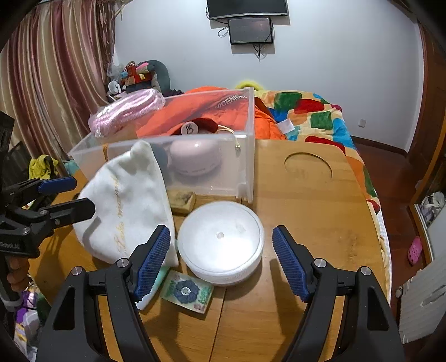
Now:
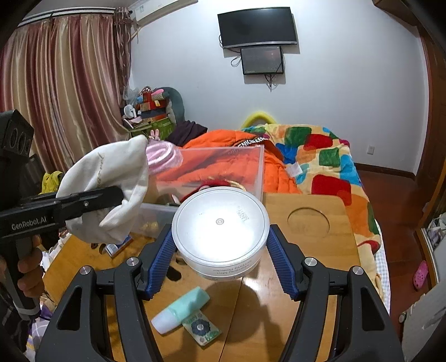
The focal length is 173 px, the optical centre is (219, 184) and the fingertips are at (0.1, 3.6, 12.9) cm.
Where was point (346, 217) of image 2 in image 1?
[348, 165]
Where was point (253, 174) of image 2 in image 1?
[243, 122]
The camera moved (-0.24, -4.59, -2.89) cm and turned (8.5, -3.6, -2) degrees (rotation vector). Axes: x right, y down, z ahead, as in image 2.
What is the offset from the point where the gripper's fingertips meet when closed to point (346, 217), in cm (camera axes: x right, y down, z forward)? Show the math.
Same point in image 1: (348, 165)
Lens distortion: too large to triangulate
Depth by eye ≈ 22.1 cm
Right of the camera ≈ 20.7 cm
Down from the camera ≈ 5.3 cm
From the fingertips = (right, down, depth) − fingertips = (20.7, 5.3, 22.1) − (0.1, 3.6, 12.9) = (20.6, 1.7, 9.2) cm
Would closing now pinch that exact spot? no
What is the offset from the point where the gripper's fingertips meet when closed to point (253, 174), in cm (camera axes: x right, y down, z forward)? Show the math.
Same point in image 1: (243, 122)
Lens distortion: too large to triangulate
Depth by eye ≈ 30.6 cm
Right of the camera ≈ 6.2 cm
Down from the camera ≈ -1.8 cm
From the fingertips = (right, down, depth) − fingertips = (6.2, -1.8, 30.6) − (0.1, 3.6, 12.9) = (6.1, -5.4, 17.7) cm
Would closing now pinch that exact spot? no
